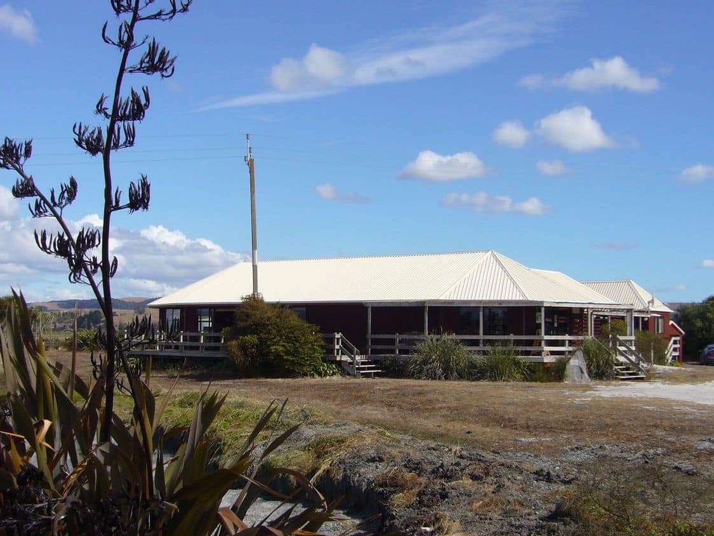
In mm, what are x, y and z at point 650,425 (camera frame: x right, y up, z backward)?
(4978, -2662, -14485)

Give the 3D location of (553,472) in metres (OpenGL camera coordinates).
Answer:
(2.27, -2.36, -9.88)

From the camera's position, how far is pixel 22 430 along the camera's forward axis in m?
3.72

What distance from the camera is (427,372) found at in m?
27.4

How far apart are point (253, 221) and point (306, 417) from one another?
20.5 meters

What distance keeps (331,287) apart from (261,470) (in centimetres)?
2553

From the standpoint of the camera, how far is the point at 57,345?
44005 millimetres

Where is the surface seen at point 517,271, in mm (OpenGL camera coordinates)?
(6384, -140, -33900)

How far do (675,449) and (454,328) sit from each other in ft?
65.9

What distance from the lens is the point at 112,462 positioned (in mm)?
3687

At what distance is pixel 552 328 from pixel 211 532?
30.4 metres

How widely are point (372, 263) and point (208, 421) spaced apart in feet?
113

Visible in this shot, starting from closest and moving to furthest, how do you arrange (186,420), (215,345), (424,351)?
(186,420)
(424,351)
(215,345)

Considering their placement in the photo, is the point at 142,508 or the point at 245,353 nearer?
the point at 142,508

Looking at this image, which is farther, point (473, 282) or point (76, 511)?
point (473, 282)

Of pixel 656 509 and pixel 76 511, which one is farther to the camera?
pixel 656 509

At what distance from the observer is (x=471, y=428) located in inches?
580

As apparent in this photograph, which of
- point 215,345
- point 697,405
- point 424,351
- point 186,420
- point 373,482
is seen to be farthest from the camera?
point 215,345

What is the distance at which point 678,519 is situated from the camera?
673cm

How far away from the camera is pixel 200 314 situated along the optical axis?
37.1 m

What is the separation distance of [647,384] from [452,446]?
53.4ft

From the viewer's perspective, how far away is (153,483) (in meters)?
3.81

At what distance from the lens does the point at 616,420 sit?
15.2 m
